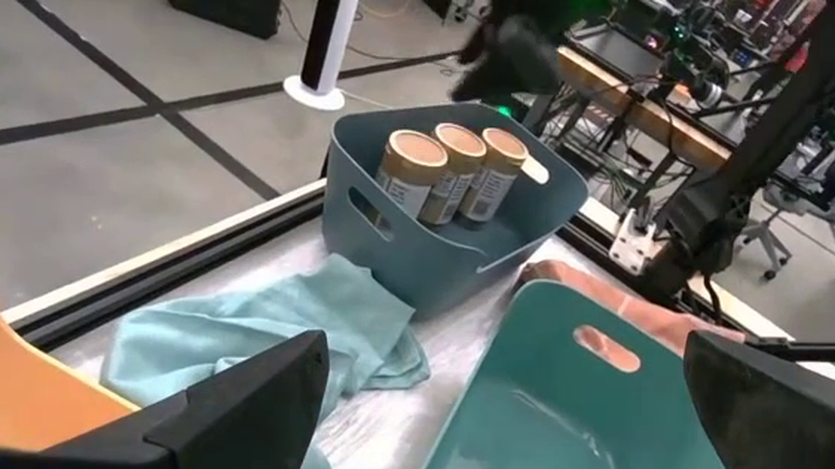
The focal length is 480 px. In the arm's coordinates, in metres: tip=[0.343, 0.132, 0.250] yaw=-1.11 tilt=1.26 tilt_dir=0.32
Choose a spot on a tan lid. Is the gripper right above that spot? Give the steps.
Tan lid: pixel (419, 149)
Going straight down, the gripper lands: below the image
Offset right in the image ≈ -0.008 m
Offset up in the image ≈ 0.351 m
Image right, in the arm's axes = (cos(yaw), sin(yaw)) = (cos(-1.11), sin(-1.11)) = (0.445, -0.896)
Image up, in the arm's axes = (-sin(yaw), cos(yaw)) = (0.896, 0.445)
Move = offset right * image right + offset up * image up = -0.008 * (0.445, -0.896) + 0.351 * (0.896, 0.445) = (0.311, 0.163) m
New position = tip + move = (0.343, 0.132) + (0.311, 0.163) = (0.654, 0.295) m
Length of the move = sqrt(0.311^2 + 0.163^2) = 0.351 m
Lined up (within 0.02 m)? 0.351 >= 0.02, so no
